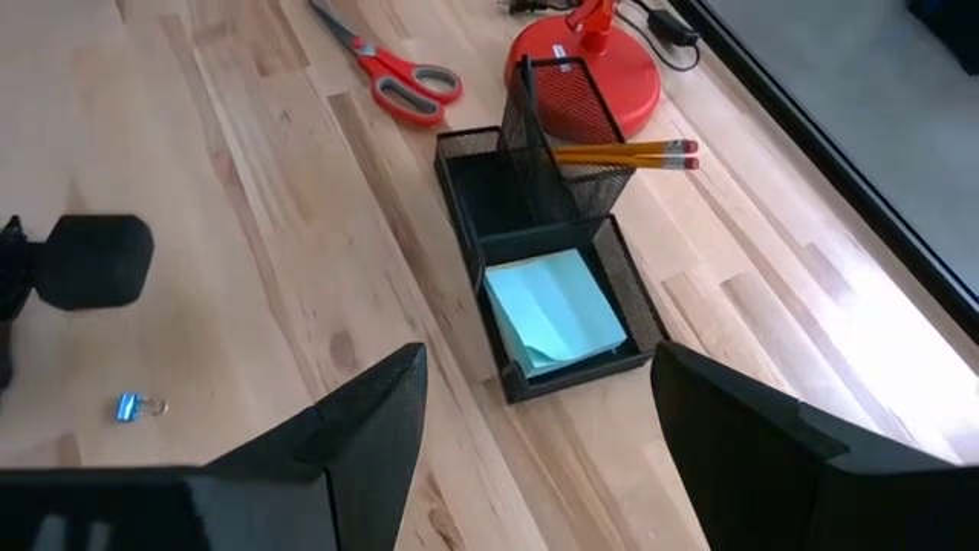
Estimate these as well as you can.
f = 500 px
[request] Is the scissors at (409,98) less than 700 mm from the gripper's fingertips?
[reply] Yes
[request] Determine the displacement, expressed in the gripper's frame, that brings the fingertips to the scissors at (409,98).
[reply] 90 mm left / 48 mm up / 368 mm forward
